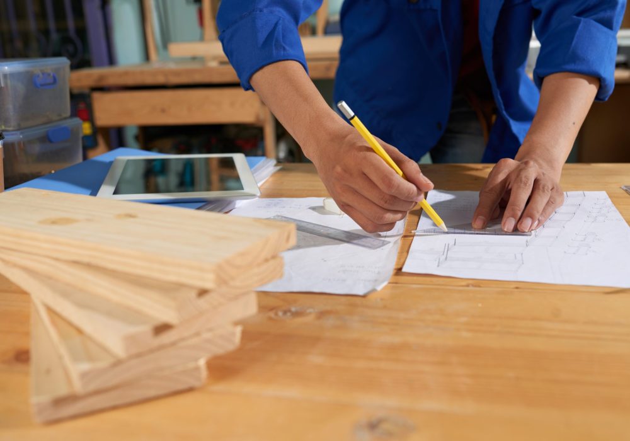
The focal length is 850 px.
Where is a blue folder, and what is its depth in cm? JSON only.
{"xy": [96, 176], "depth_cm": 127.9}
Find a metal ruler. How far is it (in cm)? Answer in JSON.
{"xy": [334, 233], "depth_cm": 105.2}
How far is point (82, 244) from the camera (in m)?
0.802
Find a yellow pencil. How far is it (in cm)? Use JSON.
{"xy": [386, 157], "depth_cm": 103.4}
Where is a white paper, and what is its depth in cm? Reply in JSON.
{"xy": [327, 252], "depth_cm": 99.1}
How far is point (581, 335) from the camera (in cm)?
82.0
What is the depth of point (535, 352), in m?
0.797
